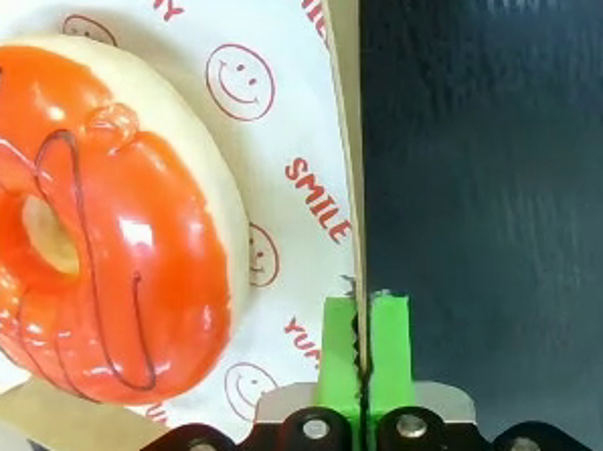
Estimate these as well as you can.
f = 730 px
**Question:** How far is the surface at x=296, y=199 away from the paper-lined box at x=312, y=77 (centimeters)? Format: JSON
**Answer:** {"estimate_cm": 2.8}

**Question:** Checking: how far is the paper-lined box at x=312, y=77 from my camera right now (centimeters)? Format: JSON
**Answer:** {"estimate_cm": 14.7}

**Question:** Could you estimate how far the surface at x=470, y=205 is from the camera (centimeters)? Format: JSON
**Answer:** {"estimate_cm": 21.2}

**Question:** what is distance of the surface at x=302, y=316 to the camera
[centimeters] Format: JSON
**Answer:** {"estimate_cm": 17.4}

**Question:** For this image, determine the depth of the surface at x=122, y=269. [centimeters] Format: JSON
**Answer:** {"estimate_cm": 14.7}

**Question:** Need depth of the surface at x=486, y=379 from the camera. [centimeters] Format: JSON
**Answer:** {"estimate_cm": 24.7}

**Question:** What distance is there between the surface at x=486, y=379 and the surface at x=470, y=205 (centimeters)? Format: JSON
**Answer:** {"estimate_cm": 7.1}

